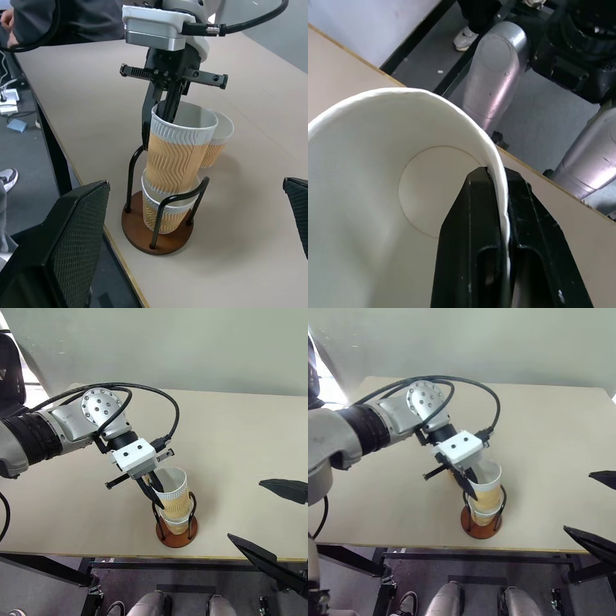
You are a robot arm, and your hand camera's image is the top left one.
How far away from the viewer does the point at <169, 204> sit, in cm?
About 27.0 cm
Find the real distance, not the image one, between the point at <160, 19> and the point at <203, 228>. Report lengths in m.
About 0.272 m
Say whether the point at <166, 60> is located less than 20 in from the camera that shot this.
Yep
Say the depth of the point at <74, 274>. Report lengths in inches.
About 2.7 in
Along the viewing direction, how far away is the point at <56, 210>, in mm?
About 74 mm
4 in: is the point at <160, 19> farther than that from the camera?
Yep
